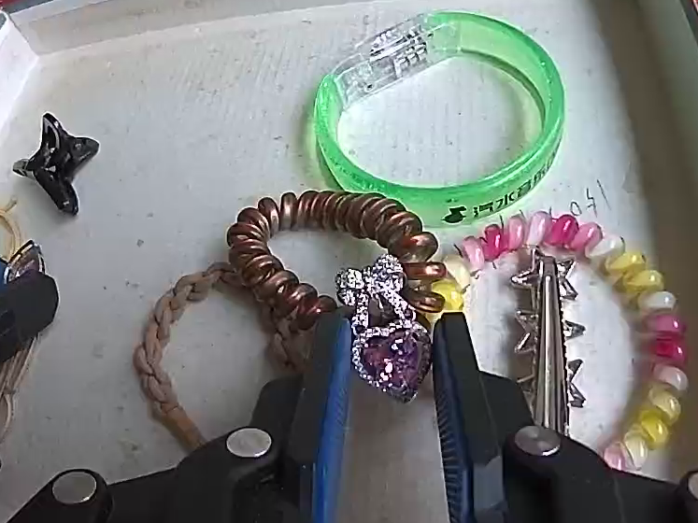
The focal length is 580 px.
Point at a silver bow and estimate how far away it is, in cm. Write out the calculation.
Pixel: (394, 351)
Edge pixels: (370, 264), (404, 402)
Span in pixels = sqrt((404 - 370)^2 + (402 - 264)^2) = 142 px
True span ≈ 3.3 cm
Depth = focal length * true span / span in pixels = 580 * 3.3 / 142 = 13.5 cm
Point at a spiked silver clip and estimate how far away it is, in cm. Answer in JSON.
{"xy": [548, 346], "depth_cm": 12.8}
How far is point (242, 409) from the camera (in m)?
0.140
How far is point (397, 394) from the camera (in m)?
0.122
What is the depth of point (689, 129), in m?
0.151
